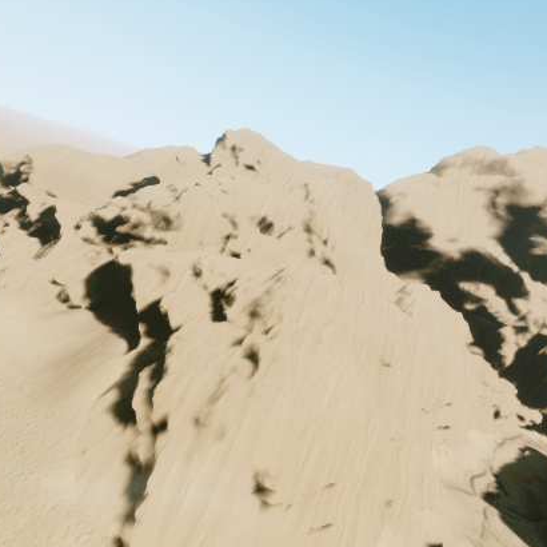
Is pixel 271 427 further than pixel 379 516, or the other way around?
pixel 379 516

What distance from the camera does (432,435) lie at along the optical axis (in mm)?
47690

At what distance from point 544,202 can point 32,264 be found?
7398 cm

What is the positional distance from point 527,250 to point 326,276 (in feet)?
132

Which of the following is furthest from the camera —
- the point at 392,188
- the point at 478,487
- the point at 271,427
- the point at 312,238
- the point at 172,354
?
the point at 392,188

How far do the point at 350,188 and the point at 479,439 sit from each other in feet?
129

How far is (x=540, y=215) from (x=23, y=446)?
232ft

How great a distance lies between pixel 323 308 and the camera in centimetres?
3996

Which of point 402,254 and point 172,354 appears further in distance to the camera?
point 402,254

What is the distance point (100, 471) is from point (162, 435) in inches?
147

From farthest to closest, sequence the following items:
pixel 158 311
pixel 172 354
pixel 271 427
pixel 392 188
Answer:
pixel 392 188
pixel 158 311
pixel 172 354
pixel 271 427

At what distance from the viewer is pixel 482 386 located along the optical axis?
5761 centimetres

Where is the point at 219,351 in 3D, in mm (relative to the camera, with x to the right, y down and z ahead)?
(-3883, 5615, 33007)

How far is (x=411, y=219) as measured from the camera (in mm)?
69972

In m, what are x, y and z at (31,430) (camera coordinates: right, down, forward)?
(-15.03, 9.59, 29.27)

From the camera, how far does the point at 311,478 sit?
1050 inches

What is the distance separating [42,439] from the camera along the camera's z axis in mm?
28720

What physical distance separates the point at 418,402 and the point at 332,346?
12879 mm

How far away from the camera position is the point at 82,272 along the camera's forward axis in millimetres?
50491

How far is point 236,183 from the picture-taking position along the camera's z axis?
2117 inches

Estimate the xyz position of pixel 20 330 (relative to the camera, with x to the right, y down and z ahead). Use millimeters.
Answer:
(-22185, 4728, 40368)

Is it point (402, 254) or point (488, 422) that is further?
point (402, 254)

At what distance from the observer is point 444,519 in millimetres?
37995
